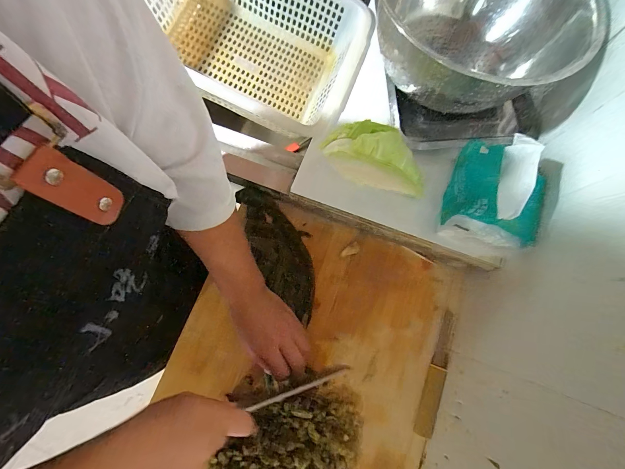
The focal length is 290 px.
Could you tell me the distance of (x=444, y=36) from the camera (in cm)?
46.6

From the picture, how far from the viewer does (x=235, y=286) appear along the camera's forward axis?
1.237ft

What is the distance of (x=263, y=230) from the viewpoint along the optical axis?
1.556ft

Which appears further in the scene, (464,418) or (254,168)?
(254,168)

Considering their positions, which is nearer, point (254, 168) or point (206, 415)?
point (206, 415)

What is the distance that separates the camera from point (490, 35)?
1.409ft

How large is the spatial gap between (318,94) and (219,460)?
0.574 meters

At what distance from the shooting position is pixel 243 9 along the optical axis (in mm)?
529

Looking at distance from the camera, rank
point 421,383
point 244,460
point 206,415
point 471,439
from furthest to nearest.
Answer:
point 421,383
point 244,460
point 471,439
point 206,415

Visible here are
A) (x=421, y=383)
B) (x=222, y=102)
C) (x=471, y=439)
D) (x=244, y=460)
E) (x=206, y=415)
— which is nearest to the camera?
(x=206, y=415)

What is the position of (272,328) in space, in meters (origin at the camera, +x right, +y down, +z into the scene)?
(-0.052, 0.123, 0.381)

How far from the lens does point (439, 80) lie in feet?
1.107

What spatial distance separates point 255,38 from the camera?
0.533 meters

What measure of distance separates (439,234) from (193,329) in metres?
0.379

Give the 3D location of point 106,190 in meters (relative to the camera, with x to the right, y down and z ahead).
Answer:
(-0.129, -0.028, 0.183)

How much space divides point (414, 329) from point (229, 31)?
0.597 meters

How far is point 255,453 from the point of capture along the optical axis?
38.5 centimetres

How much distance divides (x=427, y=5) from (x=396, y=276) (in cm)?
41.8

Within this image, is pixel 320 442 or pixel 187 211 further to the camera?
pixel 320 442

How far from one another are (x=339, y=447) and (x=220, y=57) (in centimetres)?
64.0

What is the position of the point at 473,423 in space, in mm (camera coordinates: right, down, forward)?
(182, 214, 330)

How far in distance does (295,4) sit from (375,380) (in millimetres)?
620

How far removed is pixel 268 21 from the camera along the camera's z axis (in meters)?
0.531
